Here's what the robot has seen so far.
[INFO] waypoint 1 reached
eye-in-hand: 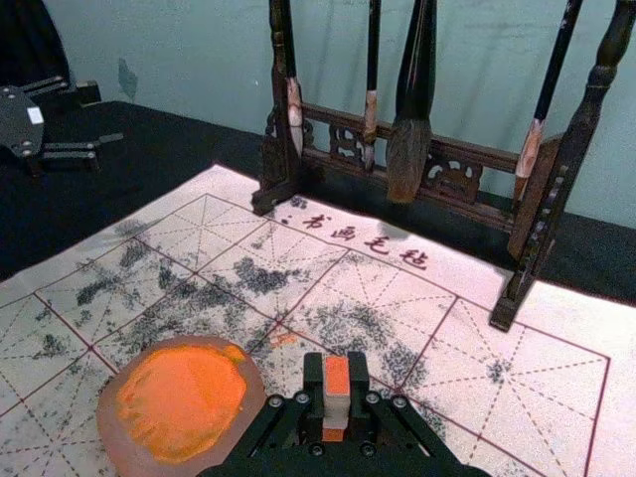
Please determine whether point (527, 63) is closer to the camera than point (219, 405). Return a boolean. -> false
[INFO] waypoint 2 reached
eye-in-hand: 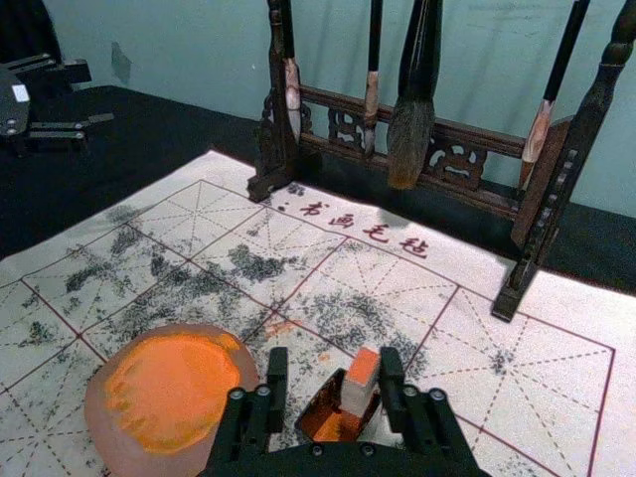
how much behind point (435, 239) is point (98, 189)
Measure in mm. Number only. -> 105
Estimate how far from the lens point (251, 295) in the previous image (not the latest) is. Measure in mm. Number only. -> 318
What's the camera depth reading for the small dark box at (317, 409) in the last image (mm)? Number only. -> 195
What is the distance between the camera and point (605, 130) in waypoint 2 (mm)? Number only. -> 326
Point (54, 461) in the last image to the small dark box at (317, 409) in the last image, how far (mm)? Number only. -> 149
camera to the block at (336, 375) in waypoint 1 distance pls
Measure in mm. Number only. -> 151
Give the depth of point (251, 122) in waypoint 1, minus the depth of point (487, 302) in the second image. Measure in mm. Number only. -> 296
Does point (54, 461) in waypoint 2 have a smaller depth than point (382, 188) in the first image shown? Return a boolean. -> true
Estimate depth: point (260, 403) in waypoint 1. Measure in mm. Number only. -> 230
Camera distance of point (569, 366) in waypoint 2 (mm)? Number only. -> 236
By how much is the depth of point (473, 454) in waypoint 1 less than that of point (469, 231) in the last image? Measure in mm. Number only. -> 128
